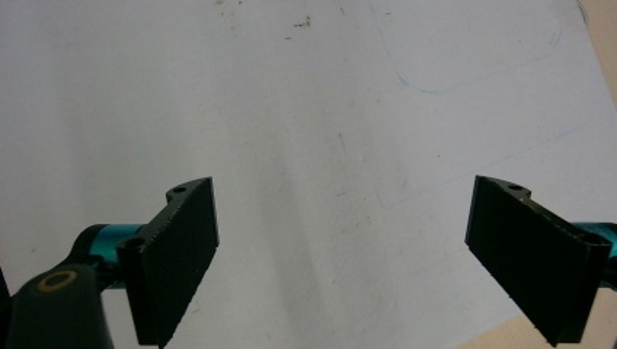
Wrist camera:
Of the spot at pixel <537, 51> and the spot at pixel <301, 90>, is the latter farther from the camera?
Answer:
No.
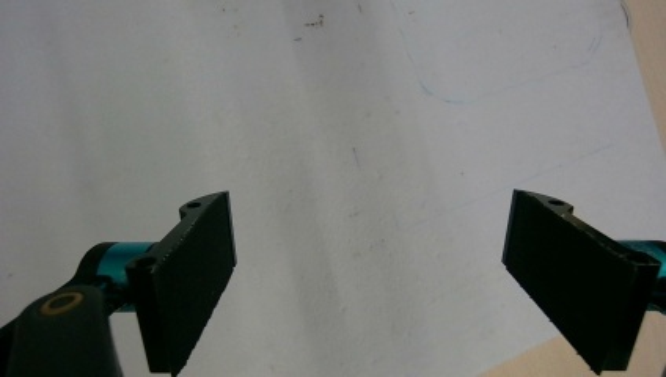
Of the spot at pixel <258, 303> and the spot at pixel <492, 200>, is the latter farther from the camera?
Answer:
Yes.
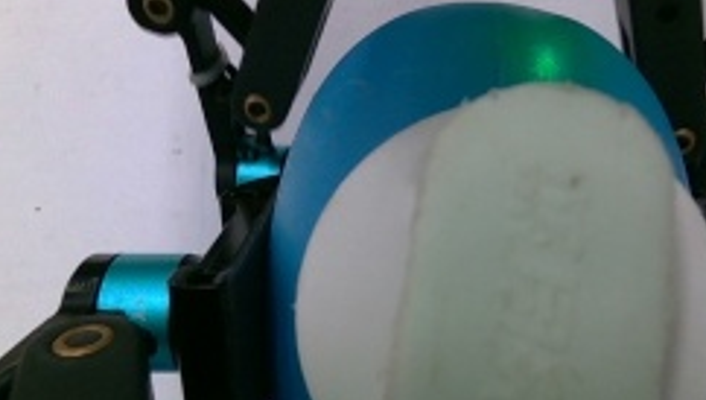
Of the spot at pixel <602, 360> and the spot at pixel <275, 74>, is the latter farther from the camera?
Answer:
Yes.
